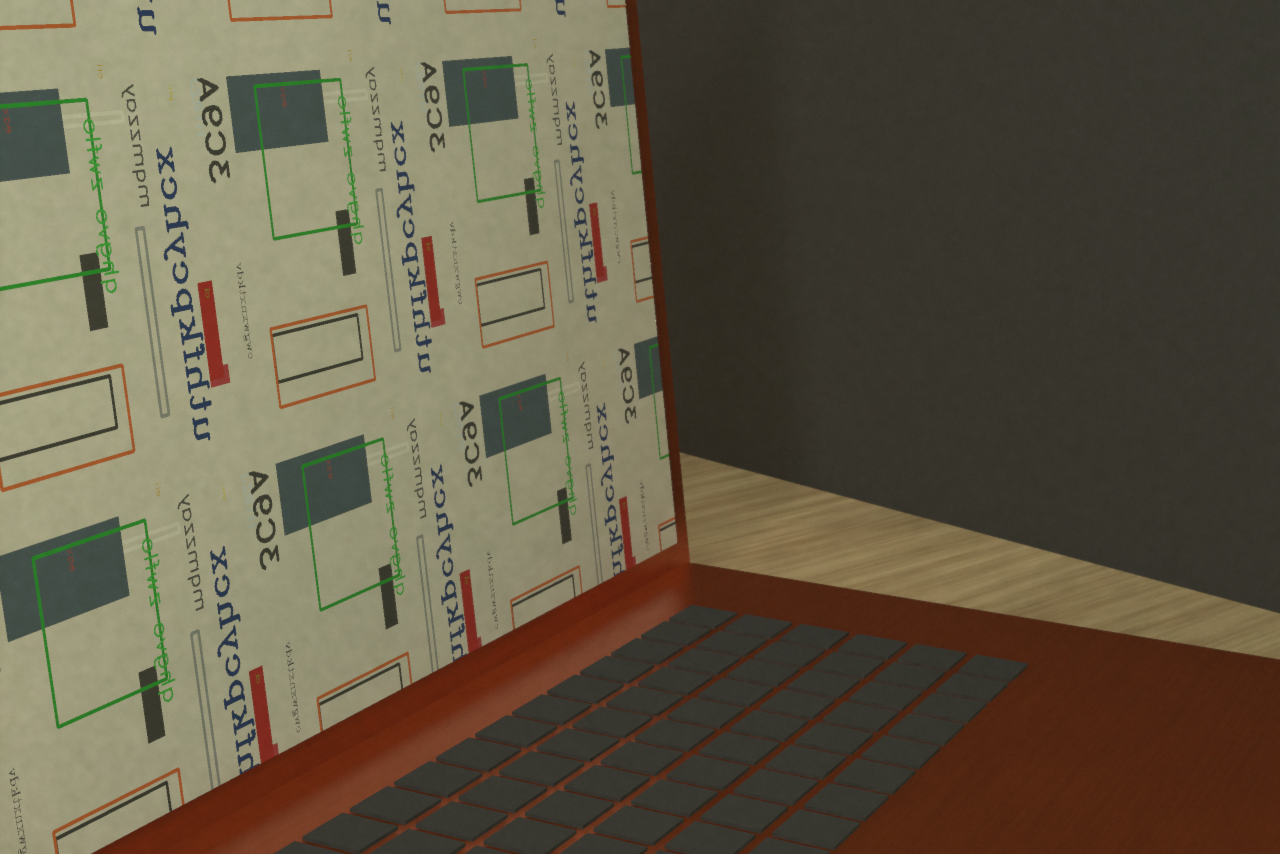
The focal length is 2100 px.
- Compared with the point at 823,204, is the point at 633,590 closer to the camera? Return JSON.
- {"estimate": true}
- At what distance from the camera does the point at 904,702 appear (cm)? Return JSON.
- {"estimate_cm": 59}
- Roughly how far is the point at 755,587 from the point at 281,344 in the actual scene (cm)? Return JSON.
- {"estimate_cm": 22}
